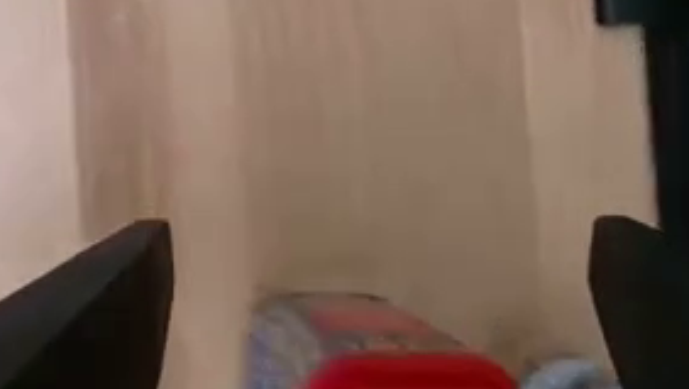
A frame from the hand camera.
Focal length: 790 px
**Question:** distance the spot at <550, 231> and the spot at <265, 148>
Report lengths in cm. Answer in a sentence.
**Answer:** distance from the spot at <550, 231> to the spot at <265, 148> is roughly 9.7 cm

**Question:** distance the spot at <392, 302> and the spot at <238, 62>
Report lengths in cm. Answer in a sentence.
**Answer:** distance from the spot at <392, 302> to the spot at <238, 62> is roughly 8.6 cm

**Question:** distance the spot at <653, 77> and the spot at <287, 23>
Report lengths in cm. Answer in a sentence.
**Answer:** distance from the spot at <653, 77> to the spot at <287, 23> is roughly 12.5 cm

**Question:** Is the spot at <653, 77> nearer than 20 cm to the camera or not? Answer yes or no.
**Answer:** no

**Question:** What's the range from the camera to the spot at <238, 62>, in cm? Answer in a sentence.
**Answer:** The z-distance from the camera to the spot at <238, 62> is 23.0 cm.

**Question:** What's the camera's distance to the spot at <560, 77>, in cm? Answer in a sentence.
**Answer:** The distance from the camera to the spot at <560, 77> is 25.9 cm.

